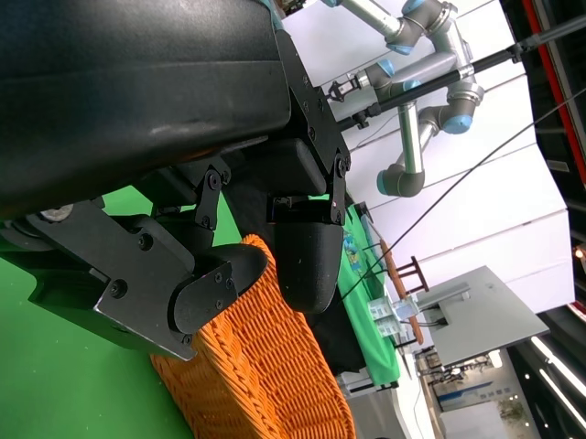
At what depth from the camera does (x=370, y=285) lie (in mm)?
1095

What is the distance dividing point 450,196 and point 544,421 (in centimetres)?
481.3

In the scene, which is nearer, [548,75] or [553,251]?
[553,251]

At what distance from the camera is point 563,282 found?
203.5 centimetres

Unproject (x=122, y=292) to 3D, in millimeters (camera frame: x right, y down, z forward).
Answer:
(-39, 16, 79)

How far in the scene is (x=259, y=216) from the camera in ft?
2.68

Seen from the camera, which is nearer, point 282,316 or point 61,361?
point 61,361

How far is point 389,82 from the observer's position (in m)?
1.34

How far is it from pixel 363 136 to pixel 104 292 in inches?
74.21

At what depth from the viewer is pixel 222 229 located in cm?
52.0

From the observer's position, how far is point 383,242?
1280 millimetres

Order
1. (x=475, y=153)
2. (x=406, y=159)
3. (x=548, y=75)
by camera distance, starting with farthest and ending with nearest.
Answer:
(x=548, y=75) > (x=475, y=153) > (x=406, y=159)

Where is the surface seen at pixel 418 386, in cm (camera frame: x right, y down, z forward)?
(46.3, 64.3, 137.4)

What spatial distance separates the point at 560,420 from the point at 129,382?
6.37 meters

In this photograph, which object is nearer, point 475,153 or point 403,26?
point 403,26

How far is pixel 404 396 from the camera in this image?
1.08 metres

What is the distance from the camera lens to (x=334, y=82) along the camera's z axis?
1.36m

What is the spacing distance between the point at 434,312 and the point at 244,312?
123.3 cm

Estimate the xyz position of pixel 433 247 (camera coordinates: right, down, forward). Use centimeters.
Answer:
(73.2, 14.7, 194.5)

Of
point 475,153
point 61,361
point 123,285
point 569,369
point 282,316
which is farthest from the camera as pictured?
point 569,369

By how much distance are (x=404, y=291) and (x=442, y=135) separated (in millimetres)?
1108

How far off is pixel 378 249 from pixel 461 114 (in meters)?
0.67

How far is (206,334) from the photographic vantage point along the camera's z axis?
25.6 cm
